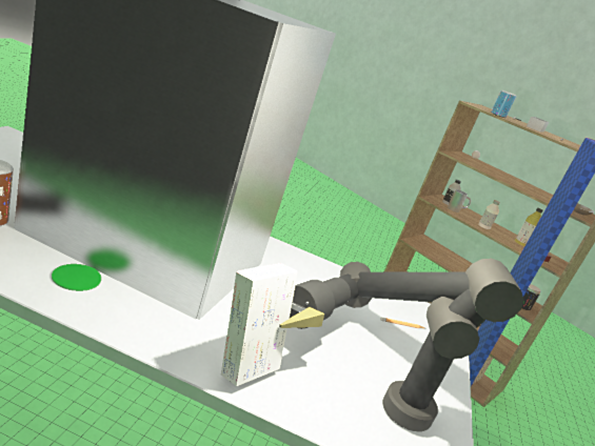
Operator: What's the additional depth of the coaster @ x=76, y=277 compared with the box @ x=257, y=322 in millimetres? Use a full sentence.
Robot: With the box @ x=257, y=322 set to zero depth, the coaster @ x=76, y=277 sits at 152 mm.
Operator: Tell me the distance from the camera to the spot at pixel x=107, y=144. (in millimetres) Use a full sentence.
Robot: The spot at pixel x=107, y=144 lies at roughly 907 mm from the camera.
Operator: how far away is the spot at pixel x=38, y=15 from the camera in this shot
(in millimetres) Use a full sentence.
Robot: The z-distance from the camera to the spot at pixel x=38, y=15 is 878 mm.
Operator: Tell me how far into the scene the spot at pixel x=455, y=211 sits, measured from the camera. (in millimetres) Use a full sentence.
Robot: The photo places the spot at pixel x=455, y=211 at a depth of 2622 mm.
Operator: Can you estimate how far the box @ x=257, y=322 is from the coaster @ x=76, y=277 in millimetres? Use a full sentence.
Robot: Taking depth into account, the coaster @ x=76, y=277 and the box @ x=257, y=322 are 380 mm apart.
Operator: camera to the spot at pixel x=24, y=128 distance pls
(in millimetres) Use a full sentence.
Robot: The photo places the spot at pixel x=24, y=128 at a depth of 961 mm.
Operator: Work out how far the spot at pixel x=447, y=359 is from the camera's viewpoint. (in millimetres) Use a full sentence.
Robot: The photo places the spot at pixel x=447, y=359 at a depth of 822 mm.
